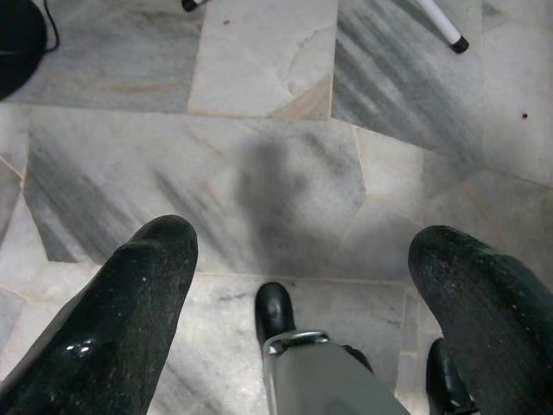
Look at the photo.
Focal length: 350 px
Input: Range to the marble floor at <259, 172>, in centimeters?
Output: 68.7 cm
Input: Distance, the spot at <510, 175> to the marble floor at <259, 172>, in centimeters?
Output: 50.2 cm
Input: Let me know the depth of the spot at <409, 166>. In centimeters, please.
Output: 70.1 cm
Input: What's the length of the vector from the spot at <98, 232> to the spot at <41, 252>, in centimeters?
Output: 11.0 cm
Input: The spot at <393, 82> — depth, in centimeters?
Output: 73.8 cm
